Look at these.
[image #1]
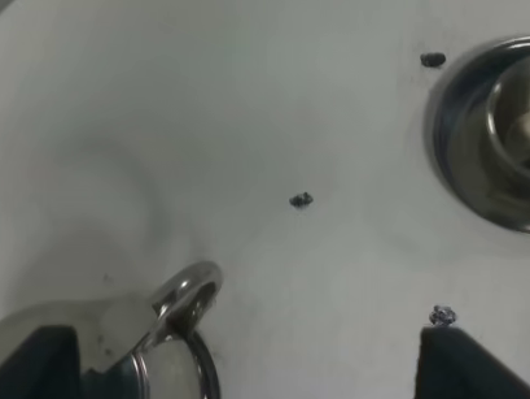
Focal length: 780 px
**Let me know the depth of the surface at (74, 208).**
40.2 centimetres

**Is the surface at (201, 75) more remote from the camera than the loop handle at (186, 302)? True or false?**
True

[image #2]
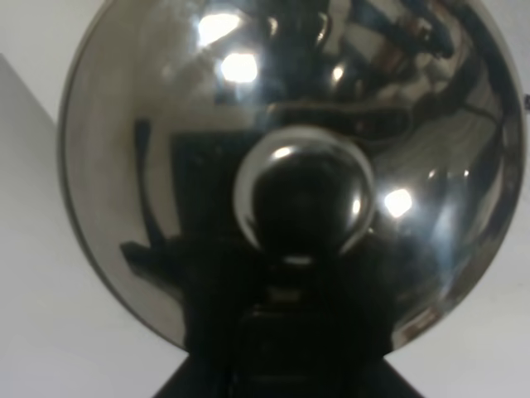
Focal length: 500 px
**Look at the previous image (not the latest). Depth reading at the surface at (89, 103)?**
41.4 centimetres

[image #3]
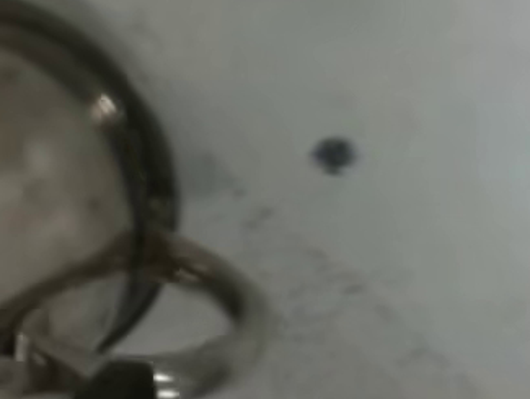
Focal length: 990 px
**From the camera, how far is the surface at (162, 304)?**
25.0 centimetres

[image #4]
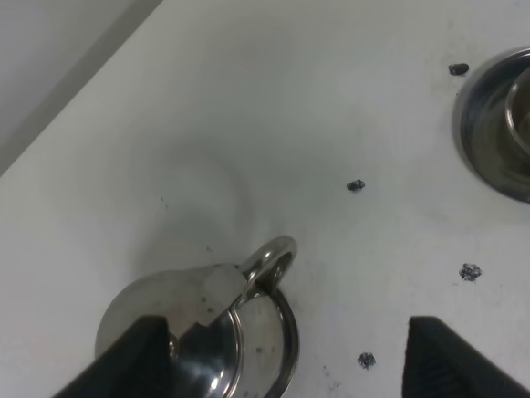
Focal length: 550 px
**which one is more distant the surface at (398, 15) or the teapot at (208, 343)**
The surface at (398, 15)

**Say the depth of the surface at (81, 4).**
40.9 centimetres

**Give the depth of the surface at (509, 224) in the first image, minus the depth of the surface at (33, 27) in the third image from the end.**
9.1 centimetres

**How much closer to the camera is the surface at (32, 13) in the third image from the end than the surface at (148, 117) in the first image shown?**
14.3 centimetres

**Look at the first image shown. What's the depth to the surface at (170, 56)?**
41.2 centimetres

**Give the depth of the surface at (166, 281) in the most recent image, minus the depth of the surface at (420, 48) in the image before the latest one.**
5.5 centimetres

